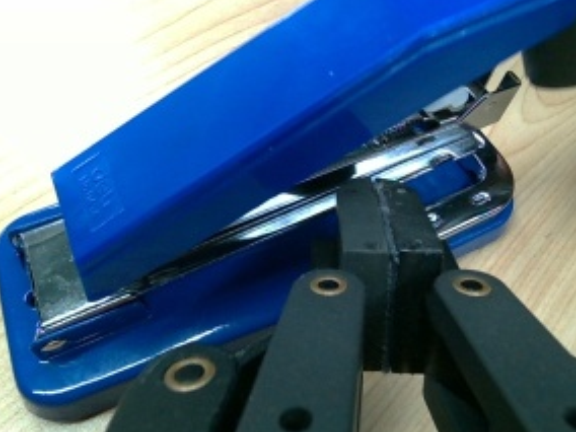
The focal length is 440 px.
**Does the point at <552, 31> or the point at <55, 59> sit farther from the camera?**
point at <55, 59>

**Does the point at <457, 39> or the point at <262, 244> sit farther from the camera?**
point at <262, 244>

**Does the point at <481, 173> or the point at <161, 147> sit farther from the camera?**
point at <481, 173>

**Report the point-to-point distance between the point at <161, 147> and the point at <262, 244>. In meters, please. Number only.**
0.030

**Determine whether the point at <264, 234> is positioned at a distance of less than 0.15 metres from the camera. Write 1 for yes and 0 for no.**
1

